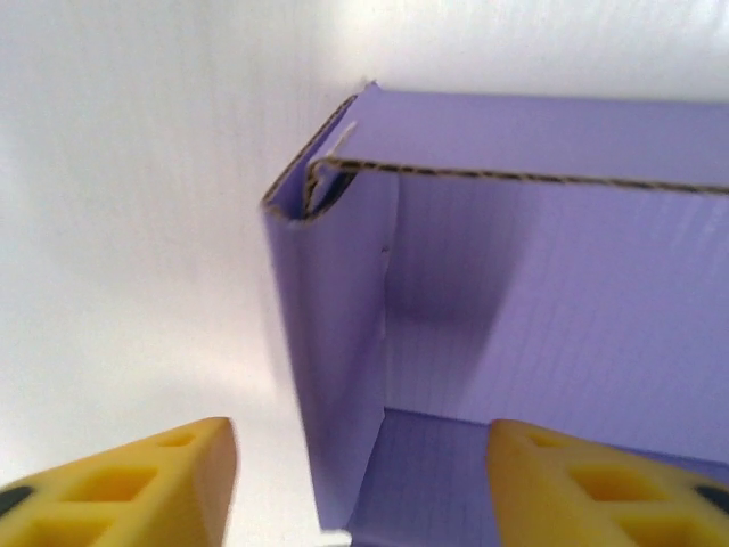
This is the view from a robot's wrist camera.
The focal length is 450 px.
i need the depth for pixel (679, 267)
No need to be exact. The camera is separated from pixel (679, 267) by 9cm.
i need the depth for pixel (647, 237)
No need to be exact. The camera is separated from pixel (647, 237) by 9cm.
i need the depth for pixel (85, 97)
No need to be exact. The camera is separated from pixel (85, 97) by 10cm.
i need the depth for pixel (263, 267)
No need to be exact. The camera is separated from pixel (263, 267) by 12cm.
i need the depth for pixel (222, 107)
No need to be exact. The camera is separated from pixel (222, 107) by 9cm.
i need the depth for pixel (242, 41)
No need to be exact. The camera is separated from pixel (242, 41) by 8cm.
